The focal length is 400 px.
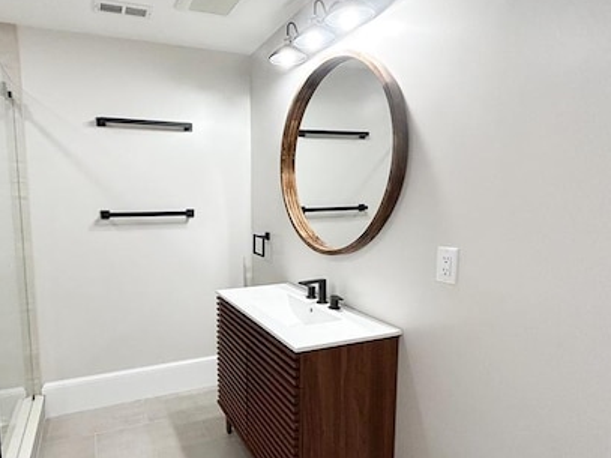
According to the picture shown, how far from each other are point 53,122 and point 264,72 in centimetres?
134

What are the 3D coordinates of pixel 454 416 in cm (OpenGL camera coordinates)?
(48, -63, -140)

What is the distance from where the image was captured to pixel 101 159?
2309mm

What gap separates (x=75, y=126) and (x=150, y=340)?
4.78 feet

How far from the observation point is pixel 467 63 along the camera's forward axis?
1338 millimetres

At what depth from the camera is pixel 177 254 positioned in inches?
103

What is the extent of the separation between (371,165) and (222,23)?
127 centimetres

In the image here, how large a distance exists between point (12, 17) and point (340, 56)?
176 centimetres

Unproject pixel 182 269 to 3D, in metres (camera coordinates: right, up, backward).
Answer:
(-0.87, -0.28, -2.63)

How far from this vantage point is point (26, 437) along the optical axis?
1.80 m

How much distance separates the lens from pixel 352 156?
1.87 m

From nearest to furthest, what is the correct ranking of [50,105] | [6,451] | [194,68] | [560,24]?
[560,24], [6,451], [50,105], [194,68]

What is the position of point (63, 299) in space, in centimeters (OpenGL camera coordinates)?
(-152, -44, -225)

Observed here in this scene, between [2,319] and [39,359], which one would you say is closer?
[2,319]

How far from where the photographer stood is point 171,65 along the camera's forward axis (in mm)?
2484

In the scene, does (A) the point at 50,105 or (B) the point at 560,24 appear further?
(A) the point at 50,105

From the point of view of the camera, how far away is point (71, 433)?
2050mm

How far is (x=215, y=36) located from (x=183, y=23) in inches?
10.1

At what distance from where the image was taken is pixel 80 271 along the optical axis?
2293 mm

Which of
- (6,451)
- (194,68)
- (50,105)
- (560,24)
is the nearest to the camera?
(560,24)

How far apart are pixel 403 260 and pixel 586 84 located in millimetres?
745

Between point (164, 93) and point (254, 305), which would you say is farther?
point (164, 93)

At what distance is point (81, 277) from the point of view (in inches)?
90.6
